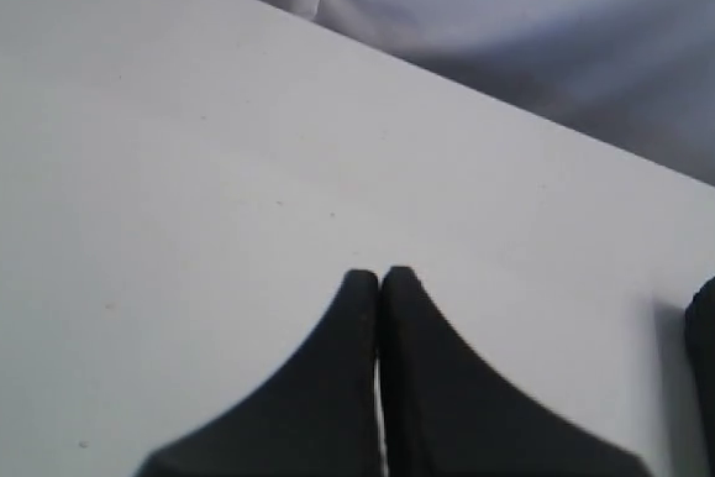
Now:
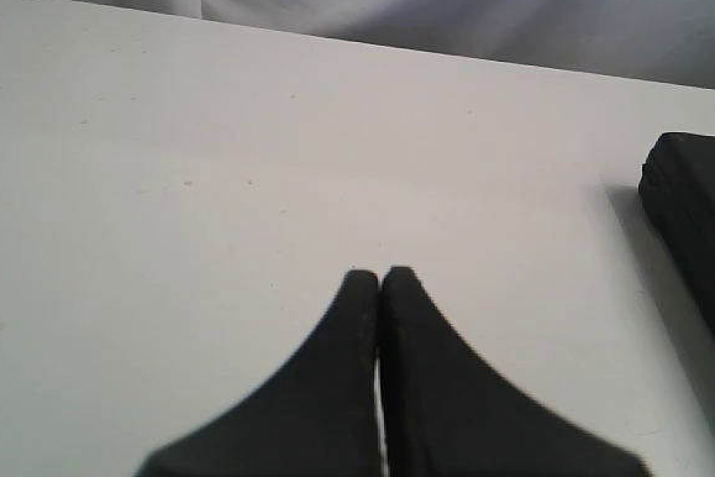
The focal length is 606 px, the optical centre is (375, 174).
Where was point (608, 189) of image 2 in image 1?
[656, 307]
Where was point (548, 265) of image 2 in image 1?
[578, 368]
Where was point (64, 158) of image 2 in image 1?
[178, 151]
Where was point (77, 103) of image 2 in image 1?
[197, 95]
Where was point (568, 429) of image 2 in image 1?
on the gripper
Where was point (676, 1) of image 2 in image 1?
out of view
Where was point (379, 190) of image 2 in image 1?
[441, 251]
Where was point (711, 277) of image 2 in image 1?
out of view
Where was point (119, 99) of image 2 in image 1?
[233, 99]
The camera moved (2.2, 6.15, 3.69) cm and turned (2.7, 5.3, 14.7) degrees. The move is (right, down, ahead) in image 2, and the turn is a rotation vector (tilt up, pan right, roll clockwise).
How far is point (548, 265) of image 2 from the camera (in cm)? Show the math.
Same point in image 1: (578, 368)
Lens distortion: small
With the camera's turn undone = (578, 368) rotated by (-2.7, -5.3, -14.7) degrees = (565, 343)
Parallax in y = 343 - 265 = 78 px
Pixels from centre = 343 - 174 = 169 px
Depth = (focal length · move down - pixels from centre · move ahead) / parallax = (606 · 6.15 - 169 · 3.69) / 78 = (3726.9 - 623.61) / 78 = 3103.29 / 78 = 39.8 cm
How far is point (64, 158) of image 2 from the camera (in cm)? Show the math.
Same point in image 1: (178, 151)
Lens distortion: small
With the camera's turn undone = (178, 151) rotated by (-2.7, -5.3, -14.7) degrees = (119, 239)
Parallax in y = 239 - 158 = 81 px
Pixels from centre = 239 - 174 = 65 px
Depth = (focal length · move down - pixels from centre · move ahead) / parallax = (606 · 6.15 - 65 · 3.69) / 81 = (3726.9 - 239.85) / 81 = 3487.05 / 81 = 43.1 cm
